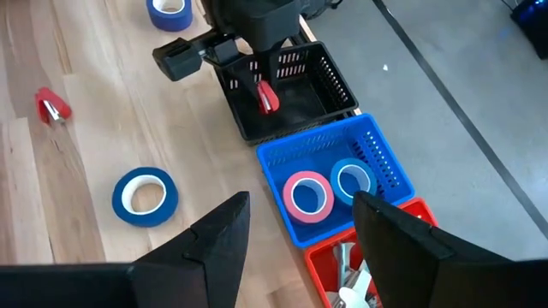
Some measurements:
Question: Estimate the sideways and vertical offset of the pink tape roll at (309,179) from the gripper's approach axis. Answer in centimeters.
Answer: 2.5 cm right, 8.4 cm down

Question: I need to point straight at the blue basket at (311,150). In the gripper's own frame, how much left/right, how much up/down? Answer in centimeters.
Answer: 3.0 cm right, 6.2 cm down

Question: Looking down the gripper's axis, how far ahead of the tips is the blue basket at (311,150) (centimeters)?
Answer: ~23.8 cm

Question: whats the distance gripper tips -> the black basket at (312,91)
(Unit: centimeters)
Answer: ~32.0 cm

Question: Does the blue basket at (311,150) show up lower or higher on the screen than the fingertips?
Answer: higher

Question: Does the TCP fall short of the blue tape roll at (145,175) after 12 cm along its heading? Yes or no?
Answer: yes

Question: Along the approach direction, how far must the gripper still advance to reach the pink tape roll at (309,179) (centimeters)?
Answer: ~19.8 cm

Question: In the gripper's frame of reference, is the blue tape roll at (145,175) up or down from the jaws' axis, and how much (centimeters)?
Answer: 6.8 cm down

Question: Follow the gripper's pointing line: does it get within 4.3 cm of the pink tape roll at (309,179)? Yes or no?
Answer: no

